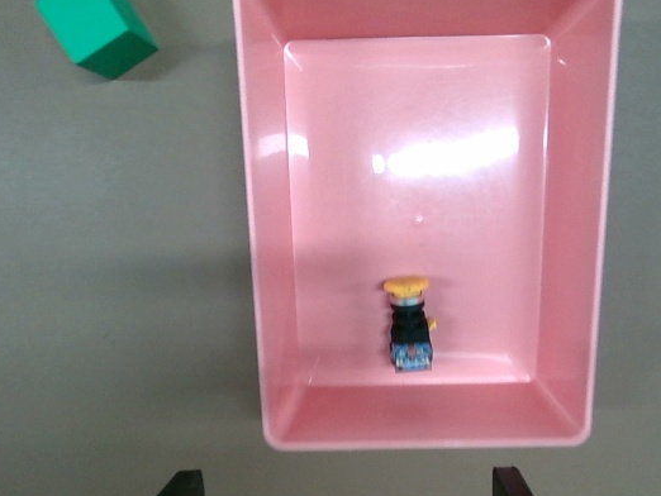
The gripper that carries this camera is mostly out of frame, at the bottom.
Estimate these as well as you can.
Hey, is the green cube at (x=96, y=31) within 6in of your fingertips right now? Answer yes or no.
No.
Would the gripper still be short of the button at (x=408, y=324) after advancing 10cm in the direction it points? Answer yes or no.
Yes.
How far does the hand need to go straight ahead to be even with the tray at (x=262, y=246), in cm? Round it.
20cm.
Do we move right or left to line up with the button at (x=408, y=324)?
Right.
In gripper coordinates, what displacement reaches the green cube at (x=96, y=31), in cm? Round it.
Left: 19cm, up: 23cm, forward: 21cm.
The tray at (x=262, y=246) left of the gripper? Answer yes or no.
Yes.
